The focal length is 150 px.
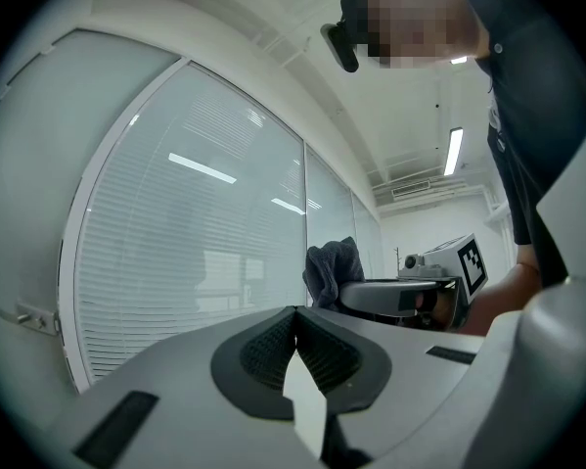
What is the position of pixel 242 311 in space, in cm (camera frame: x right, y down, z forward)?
(-21.9, 33.4, 57.8)

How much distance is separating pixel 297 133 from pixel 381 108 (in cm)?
164.2

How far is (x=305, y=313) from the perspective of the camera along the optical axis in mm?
99

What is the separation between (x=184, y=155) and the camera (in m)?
0.486

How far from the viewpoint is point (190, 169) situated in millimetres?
503

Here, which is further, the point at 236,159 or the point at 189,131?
the point at 236,159

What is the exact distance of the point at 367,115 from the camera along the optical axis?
5.698 ft

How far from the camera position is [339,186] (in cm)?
168.7

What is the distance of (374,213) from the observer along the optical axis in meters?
2.920

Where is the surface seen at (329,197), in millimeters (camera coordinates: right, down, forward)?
(350, -361, 1388)

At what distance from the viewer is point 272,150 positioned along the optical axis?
0.887 m

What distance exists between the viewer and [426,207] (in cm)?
280.5

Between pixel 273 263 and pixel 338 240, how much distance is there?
0.802m

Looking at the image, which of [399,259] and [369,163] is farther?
[399,259]

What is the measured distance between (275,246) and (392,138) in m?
2.843

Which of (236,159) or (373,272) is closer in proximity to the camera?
(236,159)

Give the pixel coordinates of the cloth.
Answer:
(333, 269)

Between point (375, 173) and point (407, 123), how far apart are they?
1311mm
